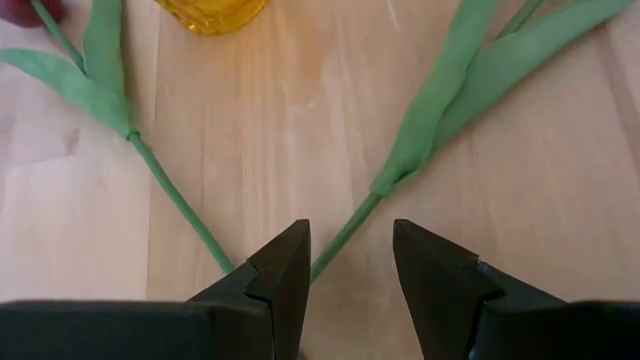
<question>Claim one: the leaf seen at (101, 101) sits left of the yellow vase. Claim two: the leaf sits right of the yellow vase. Which claim is true, the first claim or the second claim?
a. the first claim
b. the second claim</question>
<answer>a</answer>
<question>Which way do you tap the yellow vase, left or right in this view, to close the gap between it and the leaf?
a. right
b. left</question>
<answer>b</answer>
